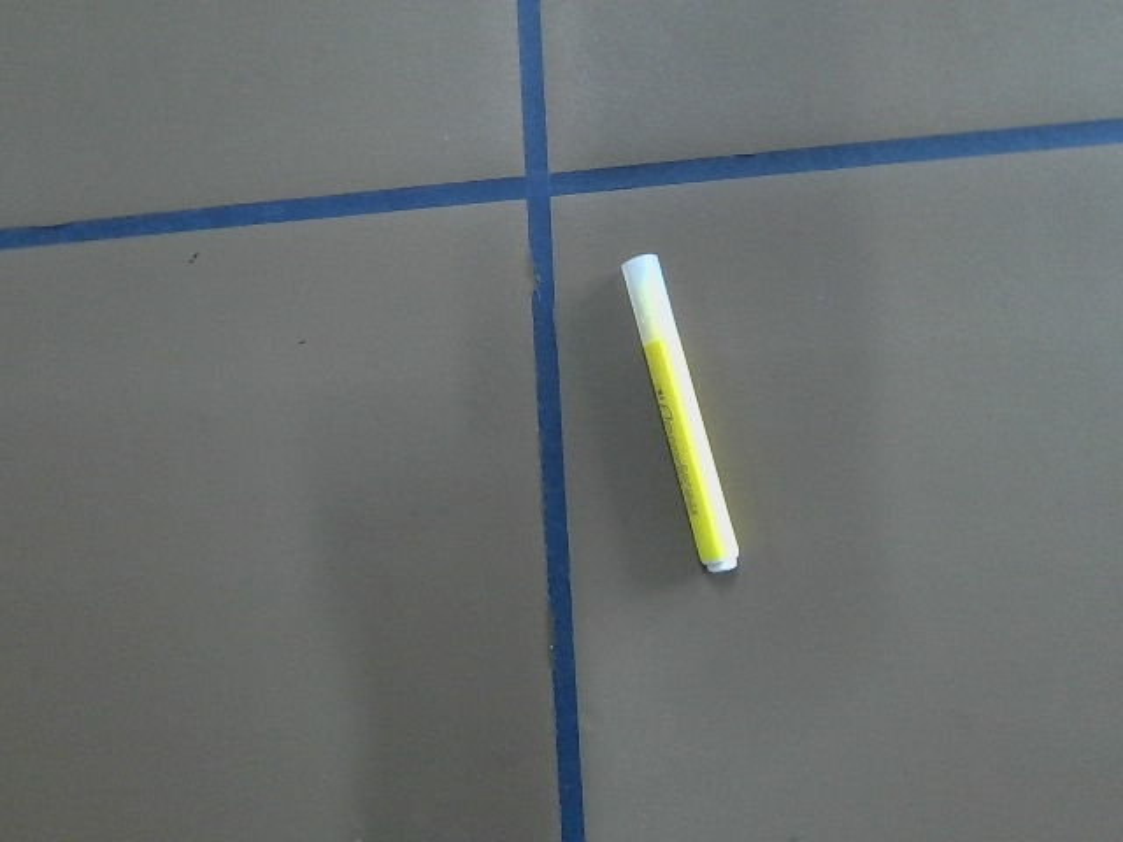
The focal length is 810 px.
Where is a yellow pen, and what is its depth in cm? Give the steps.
Position in the image: (681, 418)
Endpoints: (638, 256), (723, 571)
Apparent span = √((723 - 638)² + (571 - 256)²) = 326 px
Physical span ≈ 13.3 cm
Distance from the camera = focal length · physical span / apparent span = 810 · 13.3 / 326 = 33.0 cm
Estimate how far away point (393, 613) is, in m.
0.353
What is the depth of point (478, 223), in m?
0.356
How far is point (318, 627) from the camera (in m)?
0.356
